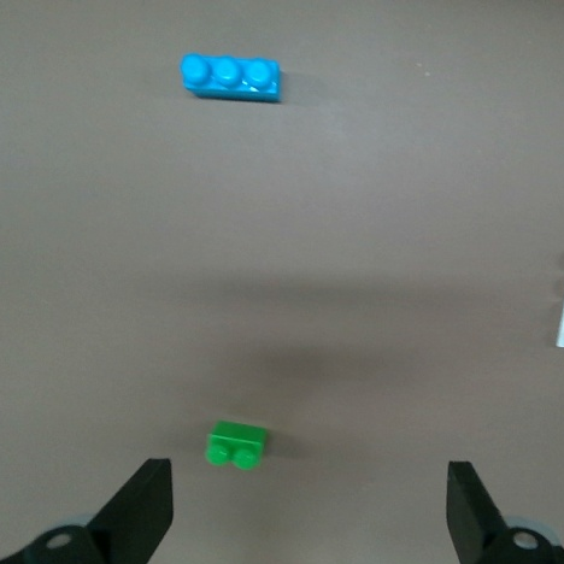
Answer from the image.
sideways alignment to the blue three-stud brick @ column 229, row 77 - 100 millimeters to the left
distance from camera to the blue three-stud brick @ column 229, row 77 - 458 millimeters
